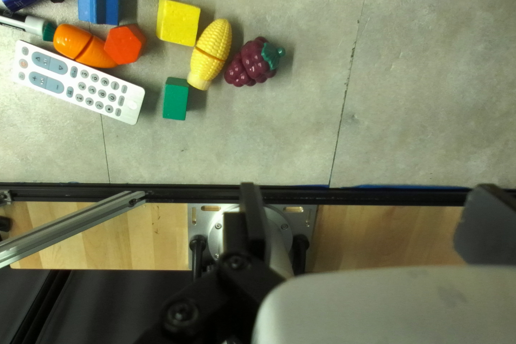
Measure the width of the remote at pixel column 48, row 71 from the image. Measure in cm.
roughly 4.8 cm
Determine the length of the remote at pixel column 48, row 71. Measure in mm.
151 mm, roughly.
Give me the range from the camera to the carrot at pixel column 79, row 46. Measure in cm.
Depth: 39.5 cm.
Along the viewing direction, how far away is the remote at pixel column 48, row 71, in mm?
416 mm from the camera.
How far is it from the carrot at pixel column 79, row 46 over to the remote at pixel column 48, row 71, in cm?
The distance is about 5.2 cm.
